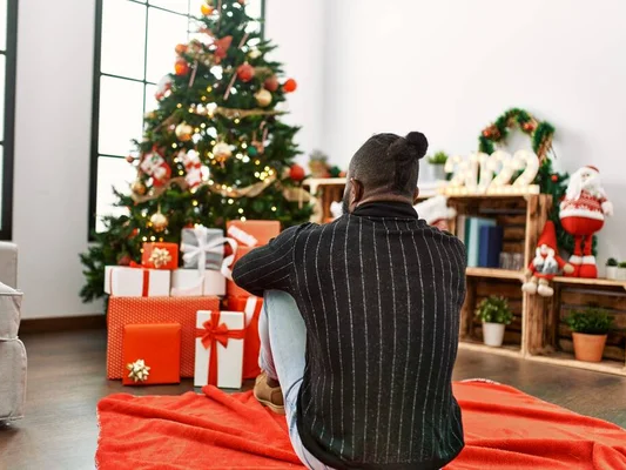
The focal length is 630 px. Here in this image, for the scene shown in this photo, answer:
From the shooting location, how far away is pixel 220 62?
368cm

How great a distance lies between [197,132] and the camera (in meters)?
3.61

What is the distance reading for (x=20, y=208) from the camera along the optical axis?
394 centimetres

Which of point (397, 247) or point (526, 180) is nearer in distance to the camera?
point (397, 247)

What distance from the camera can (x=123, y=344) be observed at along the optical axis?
2.76 meters

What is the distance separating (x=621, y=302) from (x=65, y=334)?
347cm

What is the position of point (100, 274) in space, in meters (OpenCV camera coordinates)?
(-1.30, 0.24, 3.86)

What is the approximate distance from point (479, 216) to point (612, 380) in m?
1.52

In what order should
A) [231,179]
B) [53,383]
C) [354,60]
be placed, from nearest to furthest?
1. [53,383]
2. [231,179]
3. [354,60]

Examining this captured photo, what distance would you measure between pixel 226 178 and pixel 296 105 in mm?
2068

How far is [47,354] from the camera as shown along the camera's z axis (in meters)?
3.30

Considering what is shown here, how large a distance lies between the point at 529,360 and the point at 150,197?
96.4 inches

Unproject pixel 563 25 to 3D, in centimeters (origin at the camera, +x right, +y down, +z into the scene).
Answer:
(164, -138, 416)

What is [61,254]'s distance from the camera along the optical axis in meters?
4.12

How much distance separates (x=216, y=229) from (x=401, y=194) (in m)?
1.99

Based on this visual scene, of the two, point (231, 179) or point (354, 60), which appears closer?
point (231, 179)

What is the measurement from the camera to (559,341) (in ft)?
13.6

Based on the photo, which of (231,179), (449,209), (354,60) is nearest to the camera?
(231,179)

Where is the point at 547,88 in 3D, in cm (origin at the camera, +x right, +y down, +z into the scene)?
(156, -97, 421)

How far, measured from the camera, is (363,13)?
5.38 m

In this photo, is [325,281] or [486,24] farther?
[486,24]

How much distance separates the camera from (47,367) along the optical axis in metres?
3.00

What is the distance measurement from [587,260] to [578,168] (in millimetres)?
632
